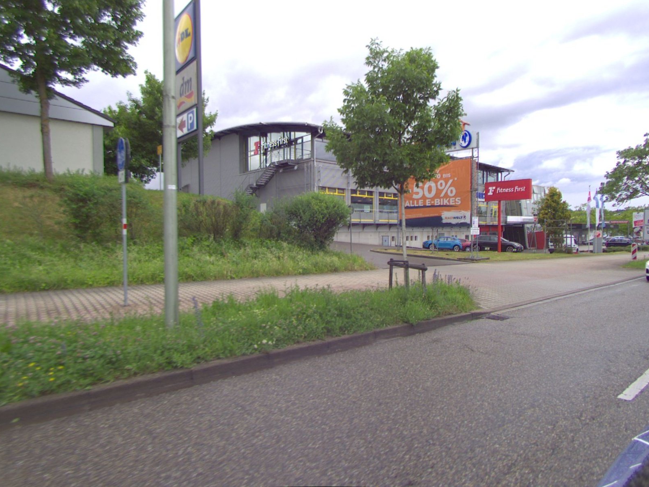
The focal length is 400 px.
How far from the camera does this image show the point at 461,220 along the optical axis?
77.4 ft

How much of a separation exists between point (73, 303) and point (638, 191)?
32.6 metres

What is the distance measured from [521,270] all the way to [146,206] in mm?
14933

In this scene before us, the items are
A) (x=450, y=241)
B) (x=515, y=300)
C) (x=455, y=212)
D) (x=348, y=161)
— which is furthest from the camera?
(x=450, y=241)

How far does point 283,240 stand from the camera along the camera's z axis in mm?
16813

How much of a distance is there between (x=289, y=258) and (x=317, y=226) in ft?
11.8

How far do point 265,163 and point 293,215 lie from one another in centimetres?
2210

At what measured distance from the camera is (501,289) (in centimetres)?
1183

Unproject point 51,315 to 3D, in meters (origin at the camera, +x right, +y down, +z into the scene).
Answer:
(-4.51, 1.15, 6.65)

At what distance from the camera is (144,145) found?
2367 centimetres

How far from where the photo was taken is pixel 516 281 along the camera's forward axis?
13598 mm

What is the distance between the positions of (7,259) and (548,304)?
13647mm

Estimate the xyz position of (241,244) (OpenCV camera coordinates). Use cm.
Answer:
(-320, 2, 1549)

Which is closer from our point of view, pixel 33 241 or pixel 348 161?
pixel 348 161

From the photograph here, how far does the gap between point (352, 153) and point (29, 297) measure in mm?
7090

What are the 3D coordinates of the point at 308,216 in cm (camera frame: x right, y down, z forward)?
(-65, -106, 1642)

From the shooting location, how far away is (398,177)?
8.21 m

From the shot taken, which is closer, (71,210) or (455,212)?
(71,210)

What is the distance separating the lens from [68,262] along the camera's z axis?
10.9 metres

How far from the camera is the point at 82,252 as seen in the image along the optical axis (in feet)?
38.4

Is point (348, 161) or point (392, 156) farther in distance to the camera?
point (348, 161)

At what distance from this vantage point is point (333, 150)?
8.12m

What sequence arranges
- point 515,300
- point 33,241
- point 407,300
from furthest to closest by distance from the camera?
point 33,241 > point 515,300 > point 407,300
